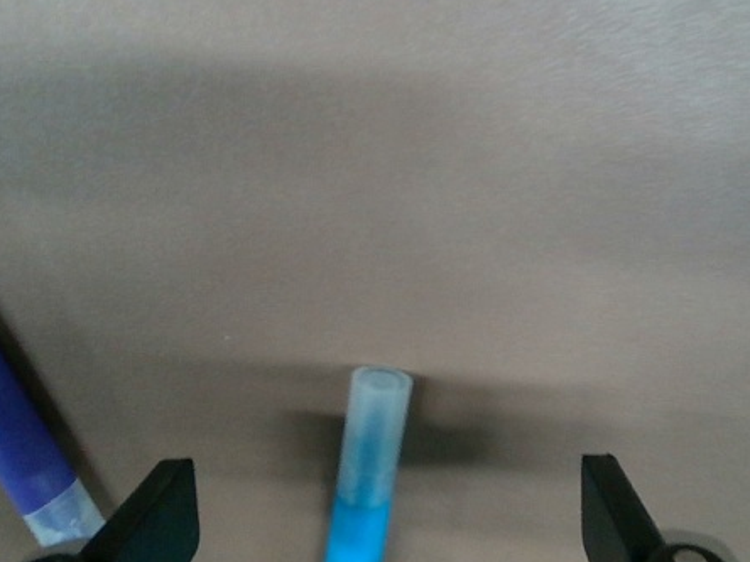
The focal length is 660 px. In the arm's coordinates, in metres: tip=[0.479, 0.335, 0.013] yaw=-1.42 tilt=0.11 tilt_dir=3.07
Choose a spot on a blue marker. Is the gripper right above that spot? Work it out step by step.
Blue marker: pixel (364, 500)
Spot straight below the gripper: (392, 447)
Offset right in the picture ≈ -0.007 m
Offset up in the picture ≈ -0.015 m
Picture right, in the arm's axes = (cos(yaw), sin(yaw)) = (cos(-1.42), sin(-1.42)) = (0.150, -0.989)
Picture up, in the arm's axes = (-sin(yaw), cos(yaw)) = (0.989, 0.150)
Move = offset right × picture right + offset up × picture up = -0.007 × (0.150, -0.989) + (-0.015) × (0.989, 0.150) = (-0.016, 0.005) m
Goal = tip + move = (0.479, 0.335) + (-0.016, 0.005) = (0.463, 0.340) m
Length of the move = √((-0.016)² + 0.005²) = 0.017 m
Lined up (within 0.02 m)? 0.017 < 0.02, so yes
